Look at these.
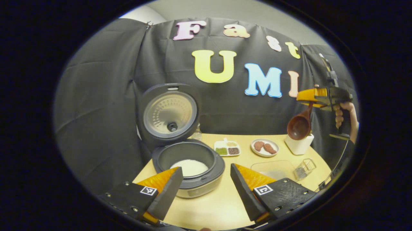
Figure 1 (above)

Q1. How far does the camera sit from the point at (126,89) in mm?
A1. 644

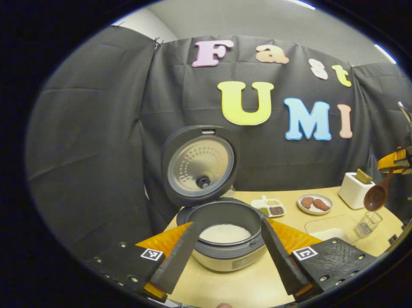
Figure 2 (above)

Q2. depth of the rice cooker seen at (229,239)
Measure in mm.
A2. 356

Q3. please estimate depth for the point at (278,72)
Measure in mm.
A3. 702

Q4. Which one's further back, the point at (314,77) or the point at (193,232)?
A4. point at (314,77)

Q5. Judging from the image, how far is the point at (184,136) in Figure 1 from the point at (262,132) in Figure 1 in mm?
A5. 789

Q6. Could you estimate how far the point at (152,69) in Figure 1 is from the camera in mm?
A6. 718

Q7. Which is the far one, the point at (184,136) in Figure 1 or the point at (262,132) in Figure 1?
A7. point at (262,132) in Figure 1

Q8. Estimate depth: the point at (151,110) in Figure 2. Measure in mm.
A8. 877

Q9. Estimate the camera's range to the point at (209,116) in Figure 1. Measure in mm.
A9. 862

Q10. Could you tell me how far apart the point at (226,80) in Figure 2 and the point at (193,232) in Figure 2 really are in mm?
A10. 936

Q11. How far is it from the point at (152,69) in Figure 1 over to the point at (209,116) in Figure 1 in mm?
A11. 712

